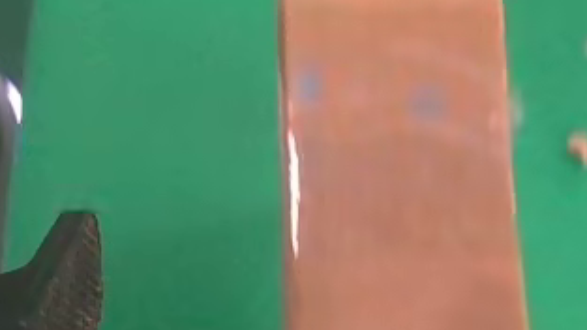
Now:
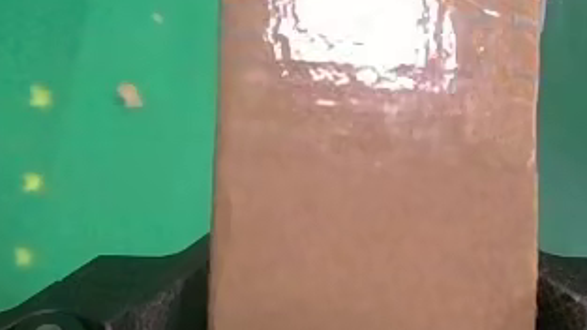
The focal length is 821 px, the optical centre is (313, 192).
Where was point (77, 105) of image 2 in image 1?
[523, 177]
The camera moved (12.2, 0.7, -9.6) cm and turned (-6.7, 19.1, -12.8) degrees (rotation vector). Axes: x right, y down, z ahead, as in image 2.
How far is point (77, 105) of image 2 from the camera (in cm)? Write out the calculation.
Match in image 1: (523, 177)
Lens distortion: small
Corrected for the turn = (523, 177) rotated by (6.7, -19.1, 12.8) degrees = (256, 98)
Shift in x = 256 − 77 = 179 px
Pixels from centre = 256 − 313 = -57 px
Depth = (focal length × move right − pixels from centre × move ahead) / shift = (821 × 12.2 − (-57) × (-9.6)) / 179 = (10016.2 − 547.2) / 179 = 9469 / 179 = 52.9 cm
